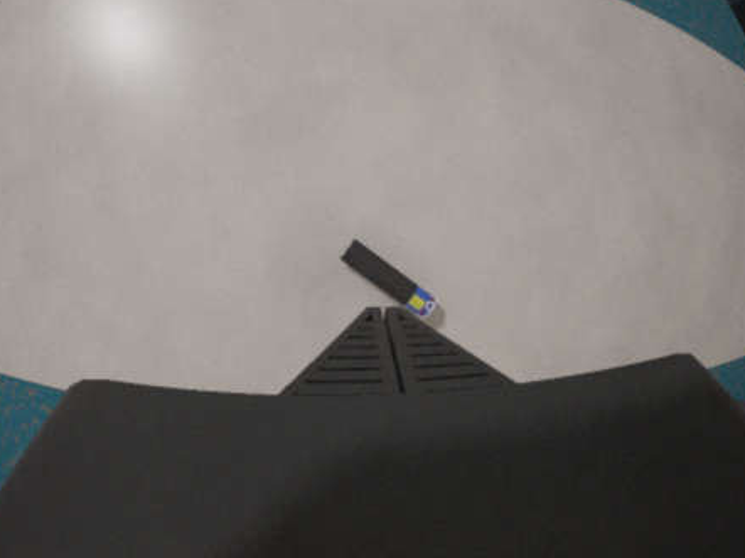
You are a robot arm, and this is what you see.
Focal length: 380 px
Operator: by how far is point (616, 7) above or below the gripper axis in the wrist cam image
Report lengths in inches. A rough figure will do.
Robot: 5 up
Operator: Lateral shift needed to align the end effector with point (616, 7)? Report lengths in inches. A rough figure will do.
Robot: 7 right
Operator: I'm aiming for point (678, 157): left or right from here?
Robot: right
Operator: gripper pushed 2 inches where it points... still short of point (48, 334)? (yes/no)
Robot: No.
Operator: Hand frame: point (48, 334)'s up/down offset from the tool axis? Report lengths in inches. A rough figure will do.
Robot: 2 down
Operator: How far into the scene is the battery at (388, 279), counting from the camera? Report lengths in inches. A rough figure will do. Just the number.
Robot: 6
Operator: Is it an upward or downward move in the gripper's image to point at point (678, 157)?
Robot: up
Operator: to reach point (48, 334) do the jaws go right? (yes/no)
Robot: No.
